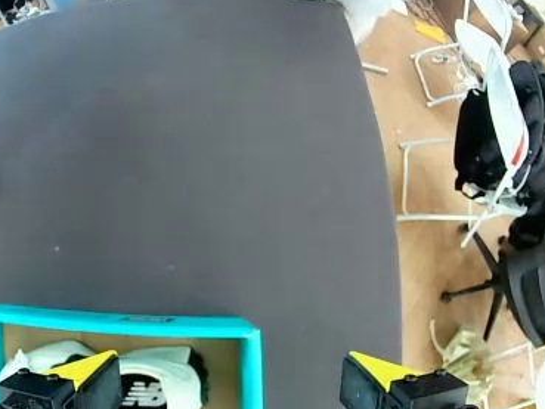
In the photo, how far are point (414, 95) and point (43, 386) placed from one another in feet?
6.213

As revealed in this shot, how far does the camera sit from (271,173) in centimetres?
44.3

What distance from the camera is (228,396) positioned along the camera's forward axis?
0.339 m

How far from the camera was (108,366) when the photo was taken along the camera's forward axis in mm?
86

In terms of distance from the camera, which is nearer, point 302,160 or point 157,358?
point 157,358

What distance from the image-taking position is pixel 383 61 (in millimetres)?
1622

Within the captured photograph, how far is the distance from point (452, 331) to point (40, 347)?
1.533 meters

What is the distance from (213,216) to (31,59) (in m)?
0.512

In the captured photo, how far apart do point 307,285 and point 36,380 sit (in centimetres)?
36.8

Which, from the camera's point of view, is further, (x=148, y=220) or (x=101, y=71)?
(x=101, y=71)

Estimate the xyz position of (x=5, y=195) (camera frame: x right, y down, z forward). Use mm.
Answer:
(-420, -28, 363)

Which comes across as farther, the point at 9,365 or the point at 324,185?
the point at 324,185

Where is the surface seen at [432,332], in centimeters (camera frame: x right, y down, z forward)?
(73.4, 54.5, 118.6)

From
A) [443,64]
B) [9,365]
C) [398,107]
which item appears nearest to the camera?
[9,365]

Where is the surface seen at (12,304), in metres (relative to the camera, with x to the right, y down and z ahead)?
(-0.375, 0.137, 0.319)

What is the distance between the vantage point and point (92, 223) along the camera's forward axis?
1.242 feet

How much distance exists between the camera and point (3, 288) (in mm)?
323

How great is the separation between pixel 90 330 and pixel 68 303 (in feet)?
0.569

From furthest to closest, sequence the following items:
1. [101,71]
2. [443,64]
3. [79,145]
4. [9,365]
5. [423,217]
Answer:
[443,64] > [423,217] > [101,71] > [79,145] > [9,365]

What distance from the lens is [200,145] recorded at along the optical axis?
0.438 m

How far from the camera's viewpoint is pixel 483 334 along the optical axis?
1227 mm

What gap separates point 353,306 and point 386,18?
2.100 meters

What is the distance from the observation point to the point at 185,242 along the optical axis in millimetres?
394
